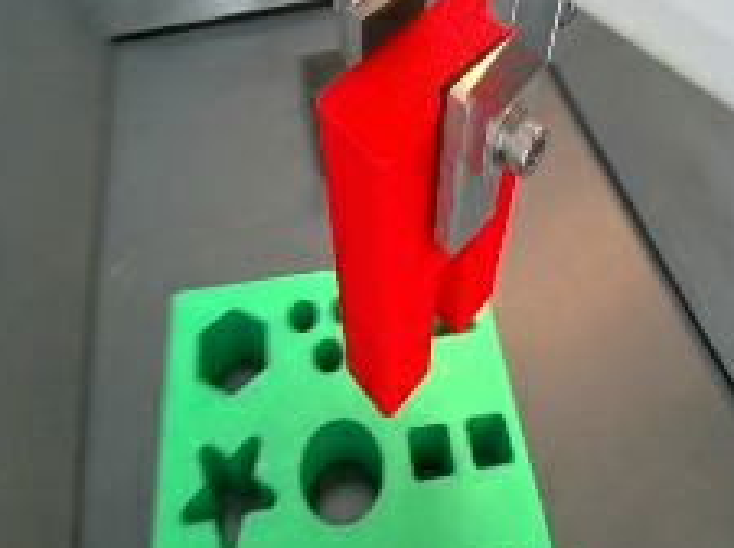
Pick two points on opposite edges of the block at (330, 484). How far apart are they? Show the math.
True size ≈ 23.0 cm
Edge pixels: (158, 484), (533, 484)
Size in pixels = 533 - 158 = 375 px
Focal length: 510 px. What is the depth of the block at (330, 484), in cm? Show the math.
Distance from the camera = focal length × true size / size in pixels = 510 × 23.0 / 375 = 31.3 cm
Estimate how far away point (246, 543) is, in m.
0.295
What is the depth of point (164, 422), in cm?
32.8
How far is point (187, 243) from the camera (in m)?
0.461
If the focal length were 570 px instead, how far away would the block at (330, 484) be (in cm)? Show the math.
Distance from the camera = focal length × true size / size in pixels = 570 × 23.0 / 375 = 35.0 cm
